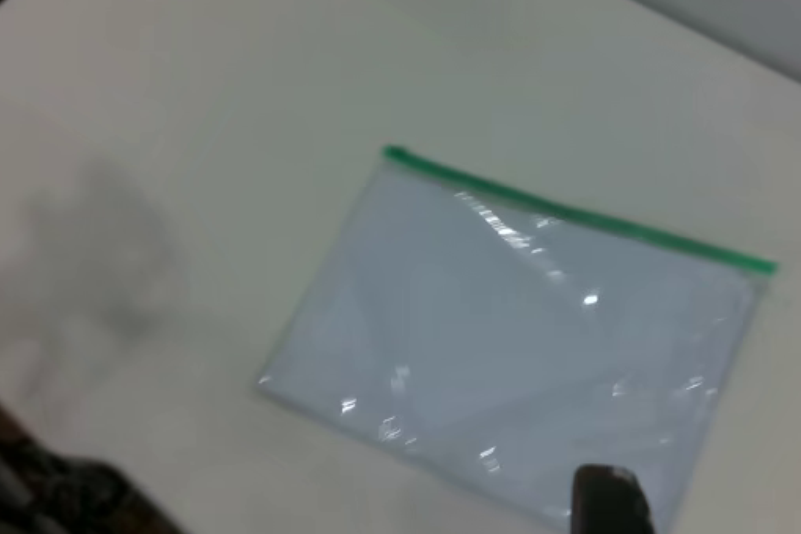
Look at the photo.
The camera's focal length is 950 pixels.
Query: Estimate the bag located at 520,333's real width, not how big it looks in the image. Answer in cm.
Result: 31.3 centimeters.
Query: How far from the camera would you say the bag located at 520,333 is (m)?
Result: 0.703 meters.
